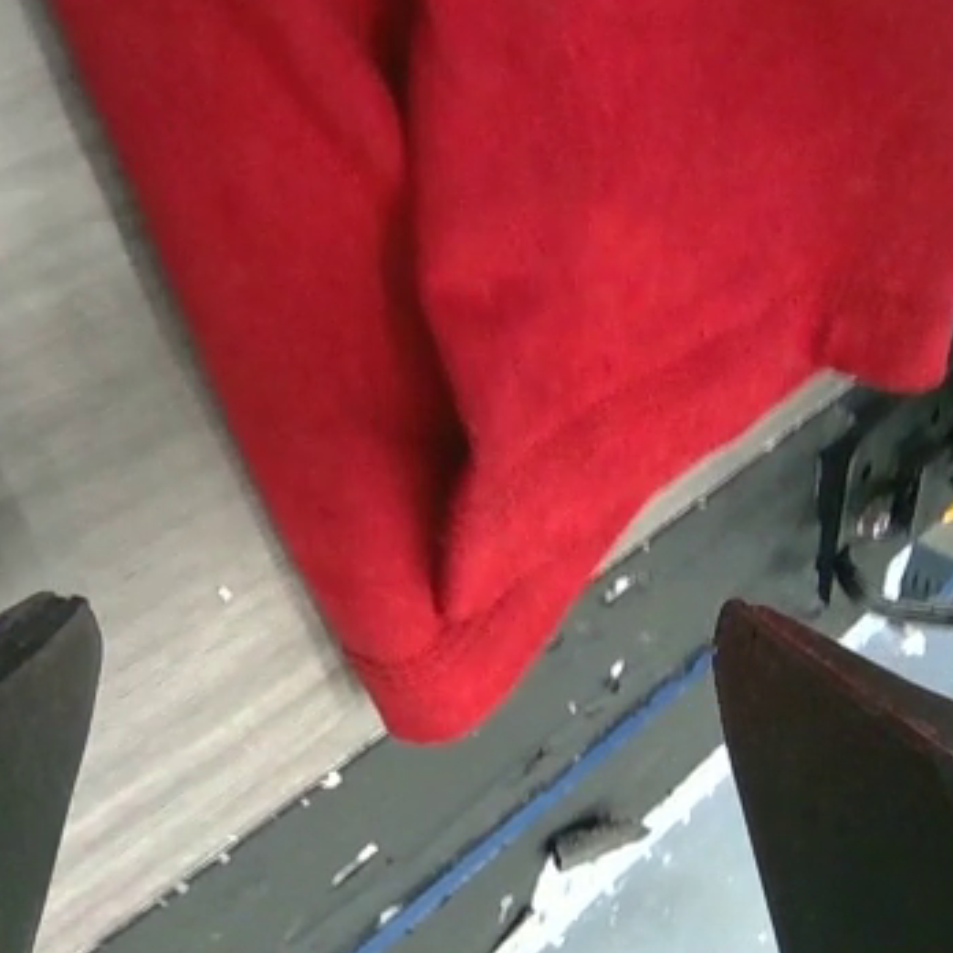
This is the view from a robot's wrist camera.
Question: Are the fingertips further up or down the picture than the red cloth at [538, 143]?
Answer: down

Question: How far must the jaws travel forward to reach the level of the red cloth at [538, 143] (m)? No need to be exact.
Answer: 0.07

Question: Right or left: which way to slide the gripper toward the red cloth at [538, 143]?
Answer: right

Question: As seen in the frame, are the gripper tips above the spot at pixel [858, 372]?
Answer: no

